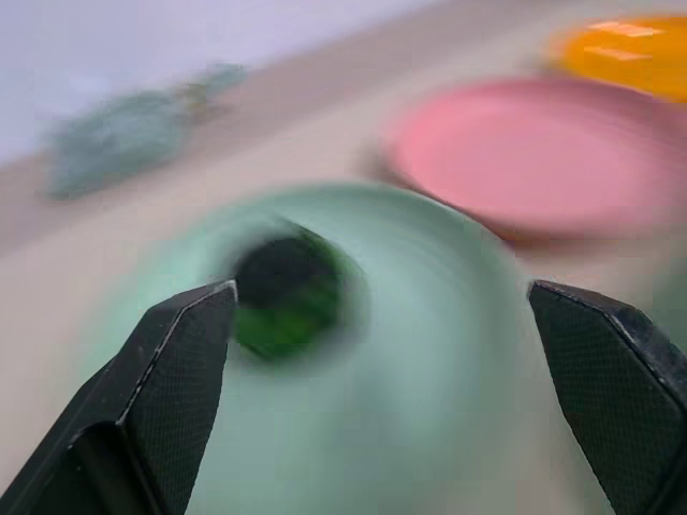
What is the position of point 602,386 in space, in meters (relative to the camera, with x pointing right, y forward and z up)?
(0.045, 0.073, -0.022)

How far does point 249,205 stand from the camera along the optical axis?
0.877ft

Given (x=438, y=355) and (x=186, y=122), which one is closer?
(x=438, y=355)

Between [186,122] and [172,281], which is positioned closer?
[172,281]

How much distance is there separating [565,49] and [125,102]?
0.434 m

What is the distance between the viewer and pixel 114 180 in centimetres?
34.6

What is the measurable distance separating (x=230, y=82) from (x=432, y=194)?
0.327 meters

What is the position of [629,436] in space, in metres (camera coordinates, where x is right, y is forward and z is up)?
(0.046, 0.067, -0.029)

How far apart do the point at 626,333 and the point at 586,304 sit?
0.034ft

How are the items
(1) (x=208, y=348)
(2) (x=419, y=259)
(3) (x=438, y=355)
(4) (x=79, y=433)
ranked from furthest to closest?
1. (2) (x=419, y=259)
2. (3) (x=438, y=355)
3. (1) (x=208, y=348)
4. (4) (x=79, y=433)

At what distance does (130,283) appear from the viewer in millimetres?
232

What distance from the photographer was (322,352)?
18.2 cm

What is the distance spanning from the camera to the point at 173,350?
69mm

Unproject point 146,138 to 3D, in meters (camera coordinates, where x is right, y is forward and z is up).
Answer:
(-0.178, 0.380, 0.109)

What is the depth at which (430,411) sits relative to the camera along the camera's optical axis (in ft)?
0.520

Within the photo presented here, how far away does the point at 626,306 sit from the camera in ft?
0.245

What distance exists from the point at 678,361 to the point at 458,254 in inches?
6.04

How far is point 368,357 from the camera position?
178 millimetres

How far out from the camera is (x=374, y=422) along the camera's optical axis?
15.8cm

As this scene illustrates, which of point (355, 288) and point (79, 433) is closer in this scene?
point (79, 433)

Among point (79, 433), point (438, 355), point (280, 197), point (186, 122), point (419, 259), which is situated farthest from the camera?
point (186, 122)

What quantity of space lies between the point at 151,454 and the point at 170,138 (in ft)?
1.248

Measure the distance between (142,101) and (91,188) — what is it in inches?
4.96
